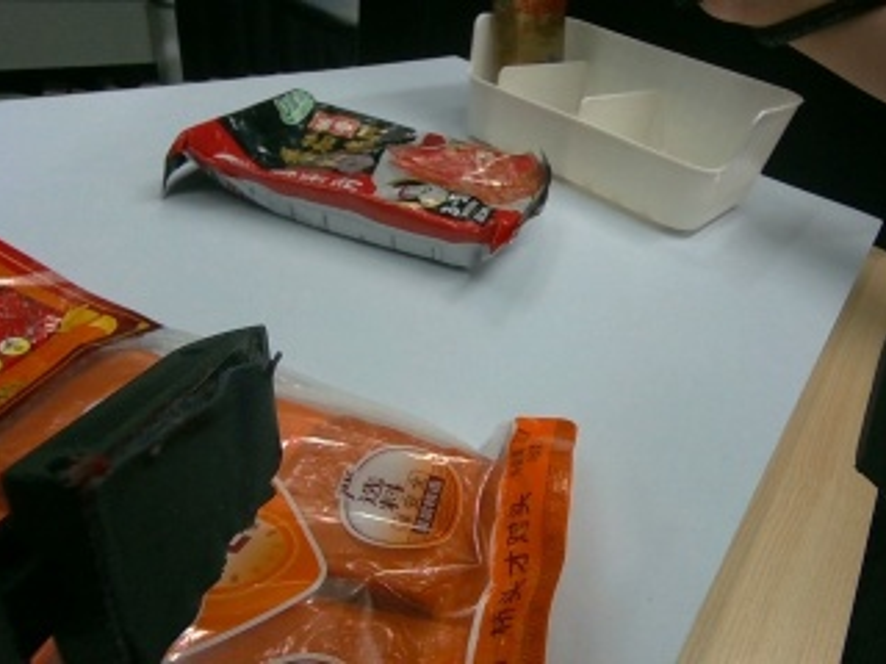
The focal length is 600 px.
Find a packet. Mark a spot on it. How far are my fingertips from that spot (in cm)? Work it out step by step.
Where the fingertips would meet: at (566, 366), depth ≈ 11.2 cm
Packet: at (419, 192), depth ≈ 31.8 cm
Forward = object depth - fingertip depth = 31.8 - 11.2 = 20.6 cm
Right of the fingertips ≈ -5.8 cm
Down from the fingertips ≈ -8.0 cm
Straight-line distance = √(forward² + right² + down²) = √(20.6² + (-5.8)² + (-8.0)²) = 22.8 cm
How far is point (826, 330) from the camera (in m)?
0.358
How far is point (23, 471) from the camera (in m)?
0.053
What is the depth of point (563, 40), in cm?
51.4
